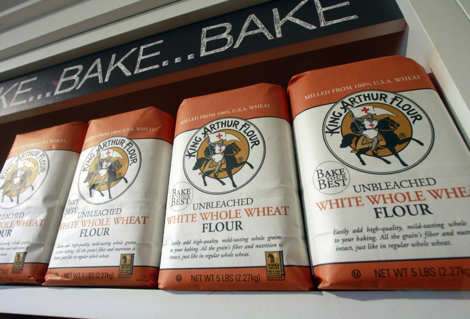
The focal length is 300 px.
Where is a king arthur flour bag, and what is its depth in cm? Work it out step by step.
Location: (235, 195)
Endpoints: (233, 289), (236, 90)
Apparent span = √((236 - 233)² + (289 - 90)²) = 199 px
Actual span ≈ 21.0 cm
Distance = focal length · actual span / apparent span = 300 · 21.0 / 199 = 31.7 cm
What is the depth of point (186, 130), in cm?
38.0
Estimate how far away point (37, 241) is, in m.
0.37
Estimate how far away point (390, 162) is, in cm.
29.0
